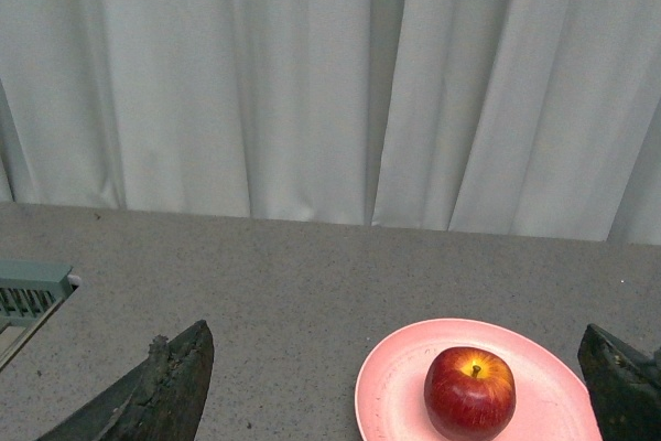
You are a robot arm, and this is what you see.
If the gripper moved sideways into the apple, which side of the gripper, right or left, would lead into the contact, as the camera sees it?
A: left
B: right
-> B
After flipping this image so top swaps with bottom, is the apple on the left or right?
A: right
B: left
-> A
